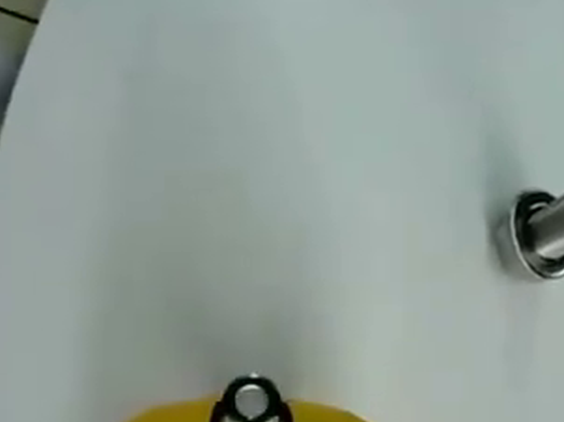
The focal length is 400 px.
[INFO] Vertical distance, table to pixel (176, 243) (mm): 0
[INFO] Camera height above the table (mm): 132
